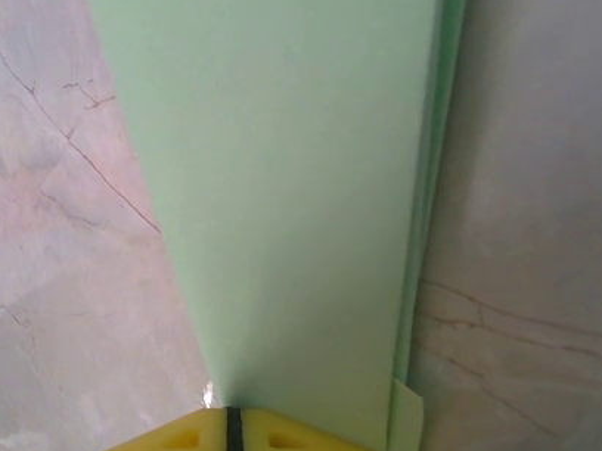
What lateral and vertical jog brings the TCP onto the line toward the thin pale mint-green paper sheet at x=266, y=16? right by 0.3 cm and up by 6.4 cm
What's the distance from my viewpoint to the thin pale mint-green paper sheet at x=266, y=16? 6.6 cm
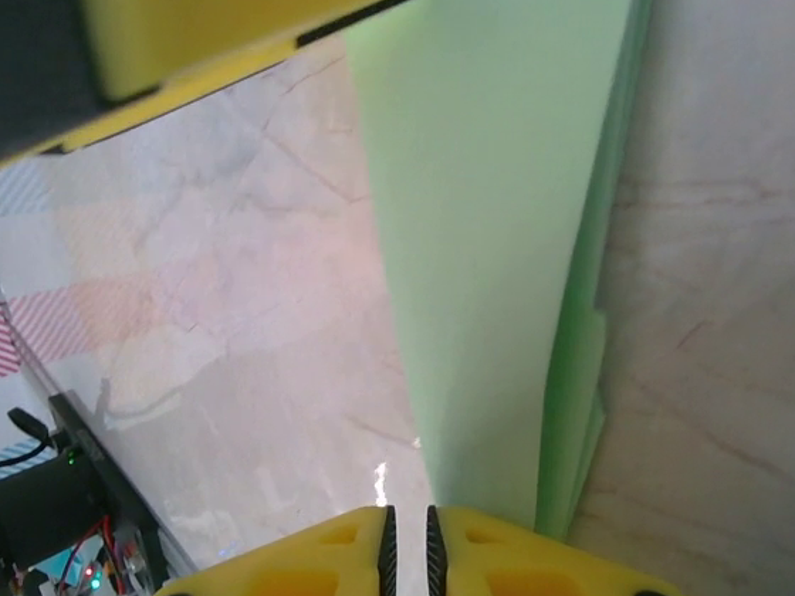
What lateral and vertical jog brings the TCP onto the line toward the thin pale mint-green paper sheet at x=486, y=77? right by 1.0 cm and up by 6.9 cm
What's the distance from my viewpoint to the thin pale mint-green paper sheet at x=486, y=77? 7.3 cm
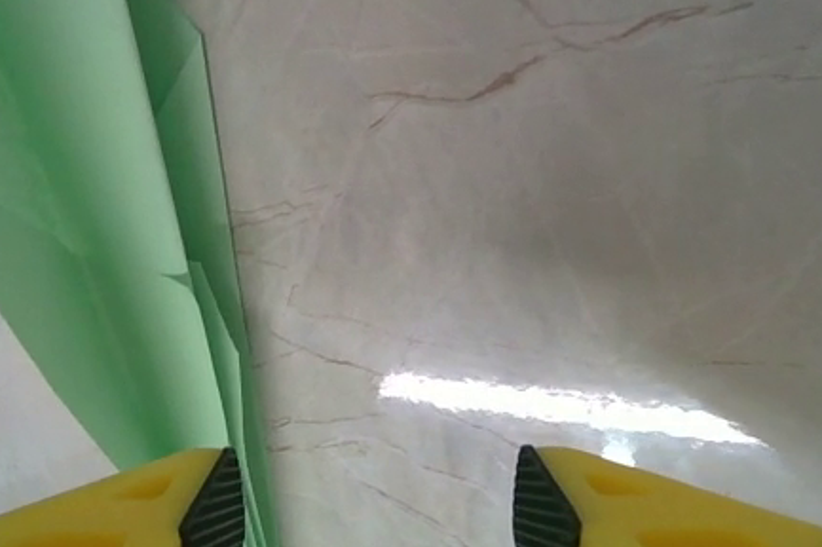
What lateral and vertical jog brings the TCP onto the line toward the thin pale mint-green paper sheet at x=56, y=139? left by 6.9 cm and up by 1.4 cm
What's the distance from my viewpoint to the thin pale mint-green paper sheet at x=56, y=139? 16.2 cm
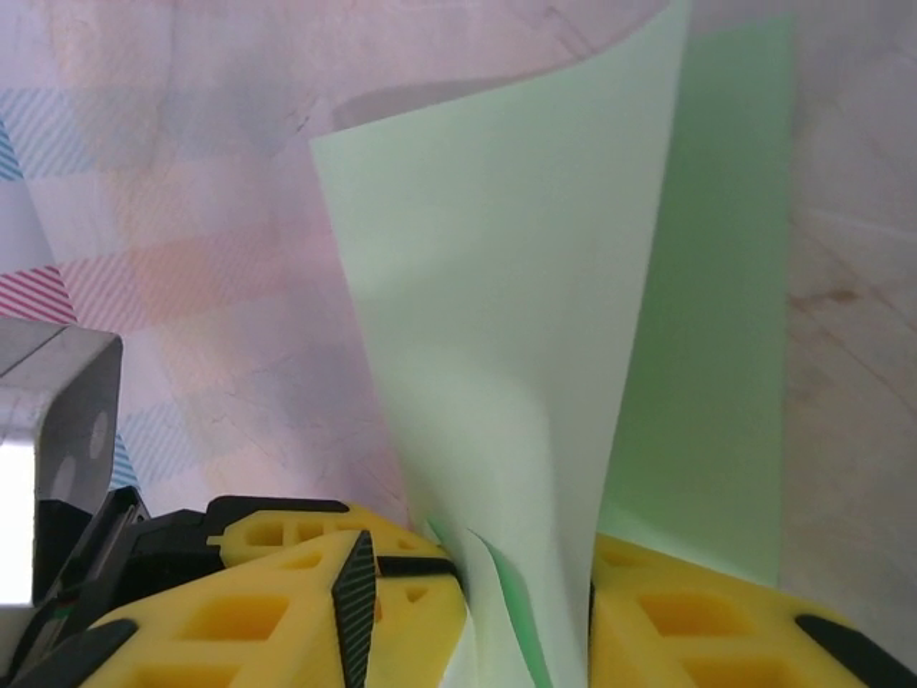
What lateral and vertical jog brings the TCP onto the line toward the thin pale mint-green paper sheet at x=495, y=214? right by 0.7 cm and up by 4.8 cm
What's the distance from my viewpoint to the thin pale mint-green paper sheet at x=495, y=214? 10.7 cm
